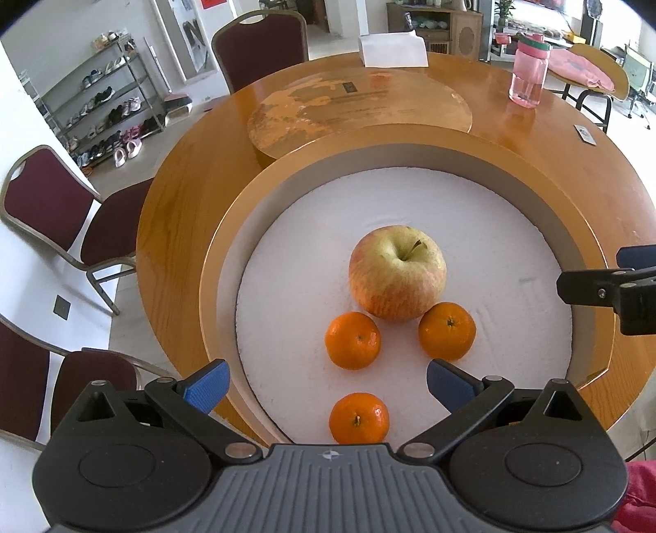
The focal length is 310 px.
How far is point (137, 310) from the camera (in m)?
1.256
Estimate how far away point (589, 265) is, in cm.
21.6
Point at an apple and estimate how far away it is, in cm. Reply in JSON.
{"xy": [397, 267], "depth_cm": 21.8}
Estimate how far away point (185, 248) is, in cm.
37.0
